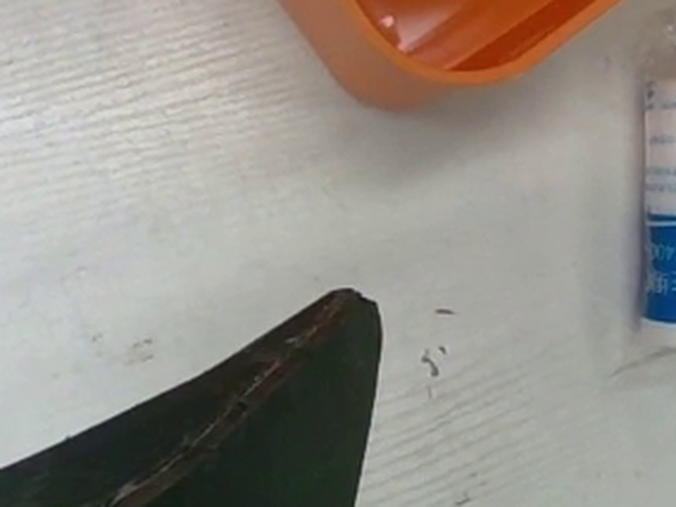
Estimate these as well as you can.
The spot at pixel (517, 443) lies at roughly 32 cm from the camera.
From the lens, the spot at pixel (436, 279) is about 32 cm away.
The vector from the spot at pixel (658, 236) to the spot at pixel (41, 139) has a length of 18 cm.
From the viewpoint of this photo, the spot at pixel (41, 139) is 31 cm away.
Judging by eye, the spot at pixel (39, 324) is 31 cm from the camera.
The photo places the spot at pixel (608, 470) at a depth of 32 cm.
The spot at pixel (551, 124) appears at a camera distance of 32 cm.
